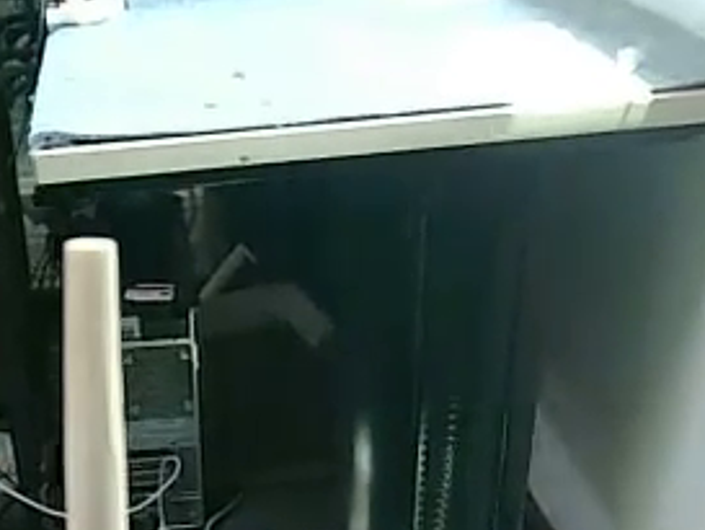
[request] Please estimate how far the point at (68,187) lies from the point at (590,89). Use centimetres. Answer in JSON.
[reply] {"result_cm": 38.2}
[request] depth check: the point at (590,89) vs the point at (675,430), which is farther
Answer in JSON.
[reply] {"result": "point at (675,430)"}
[request] Looking at this photo, what's the depth of the point at (628,355)? Use centimetres. Answer in JSON.
[reply] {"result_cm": 113.7}
